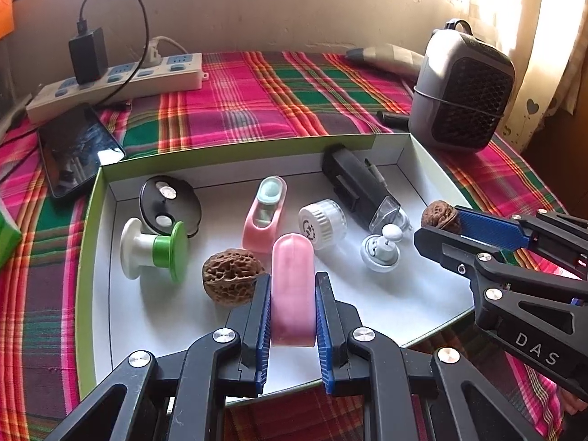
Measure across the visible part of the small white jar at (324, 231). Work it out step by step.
Real size ≈ 2.8 cm
Edges: (316, 202), (330, 248)
Size in the image = sqrt((330 - 316)^2 + (248 - 202)^2) = 48 px
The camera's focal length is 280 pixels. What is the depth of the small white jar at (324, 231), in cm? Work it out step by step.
Distance = focal length * real size / size in the image = 280 * 2.8 / 48 = 16.3 cm
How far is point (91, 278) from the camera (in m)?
0.113
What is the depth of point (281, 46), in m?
0.448
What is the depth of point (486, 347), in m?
0.135
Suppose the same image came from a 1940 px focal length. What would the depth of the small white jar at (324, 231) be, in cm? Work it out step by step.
Distance = focal length * real size / size in the image = 1940 * 2.8 / 48 = 113.2 cm
